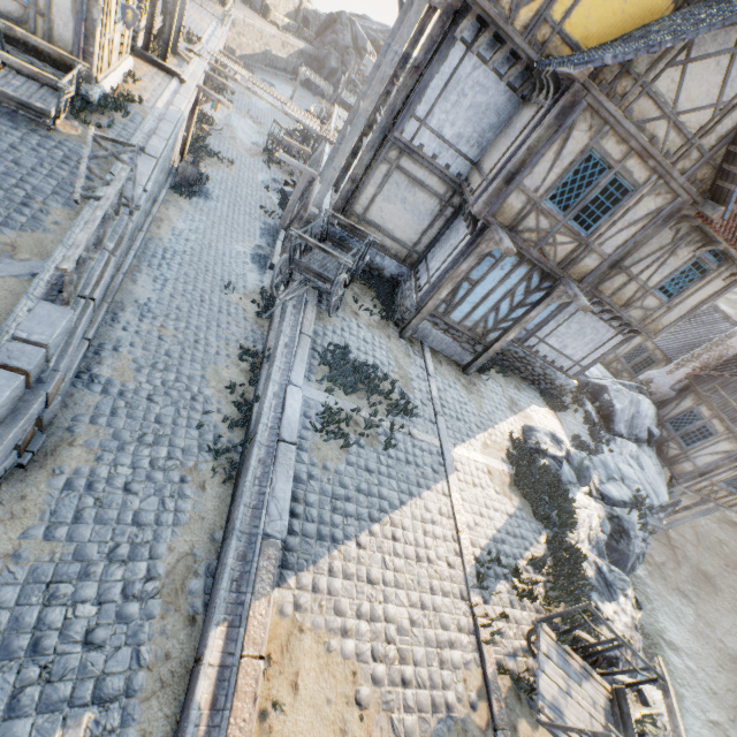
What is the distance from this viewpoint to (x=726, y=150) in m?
8.00

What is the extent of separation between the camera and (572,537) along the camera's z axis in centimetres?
960

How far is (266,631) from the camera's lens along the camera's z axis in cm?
460

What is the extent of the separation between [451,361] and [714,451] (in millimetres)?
13636

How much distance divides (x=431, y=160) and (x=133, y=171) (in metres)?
7.72

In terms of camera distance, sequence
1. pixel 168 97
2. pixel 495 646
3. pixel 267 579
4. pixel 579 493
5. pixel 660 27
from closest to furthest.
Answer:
1. pixel 267 579
2. pixel 495 646
3. pixel 660 27
4. pixel 579 493
5. pixel 168 97

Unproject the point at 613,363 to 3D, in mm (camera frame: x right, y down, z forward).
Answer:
(14952, -317, 22516)

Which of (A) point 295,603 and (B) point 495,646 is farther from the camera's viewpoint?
(B) point 495,646

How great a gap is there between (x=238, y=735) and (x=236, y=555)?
5.93ft

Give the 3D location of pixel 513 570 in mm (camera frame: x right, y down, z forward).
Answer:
(2952, 4128, 7527)

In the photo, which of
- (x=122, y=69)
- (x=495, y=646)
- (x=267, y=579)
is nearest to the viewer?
(x=267, y=579)

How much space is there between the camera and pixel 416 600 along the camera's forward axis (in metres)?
6.16

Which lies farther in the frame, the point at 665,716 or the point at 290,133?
the point at 290,133

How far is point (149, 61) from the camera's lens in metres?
14.0

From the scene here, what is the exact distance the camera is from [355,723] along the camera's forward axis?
183 inches

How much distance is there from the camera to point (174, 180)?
1594 cm

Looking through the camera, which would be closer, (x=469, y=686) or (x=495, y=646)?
(x=469, y=686)

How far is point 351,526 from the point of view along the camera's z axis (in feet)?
20.9

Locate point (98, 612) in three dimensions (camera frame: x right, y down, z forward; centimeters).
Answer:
(-326, 294, 445)

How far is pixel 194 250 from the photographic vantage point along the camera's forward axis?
12633mm

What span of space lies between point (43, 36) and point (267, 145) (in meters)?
16.2

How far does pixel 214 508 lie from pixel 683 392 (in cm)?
2170

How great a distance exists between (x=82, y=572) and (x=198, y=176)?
627 inches
